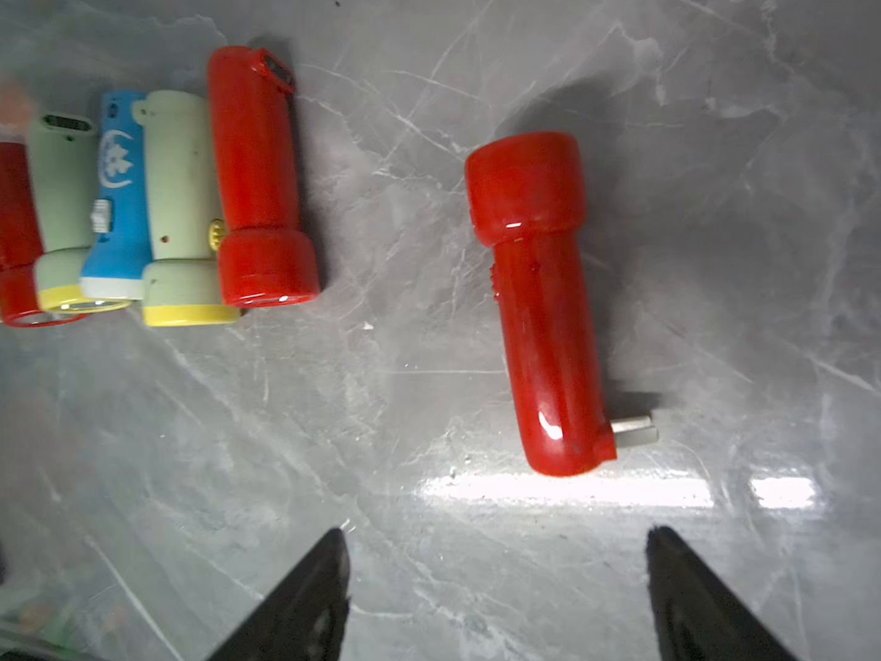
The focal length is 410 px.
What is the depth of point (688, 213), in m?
0.165
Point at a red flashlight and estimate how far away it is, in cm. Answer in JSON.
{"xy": [542, 314], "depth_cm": 15.4}
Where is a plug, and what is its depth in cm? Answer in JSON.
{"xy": [635, 432], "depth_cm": 17.6}
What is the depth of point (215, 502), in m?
0.285
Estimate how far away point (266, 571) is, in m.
0.272
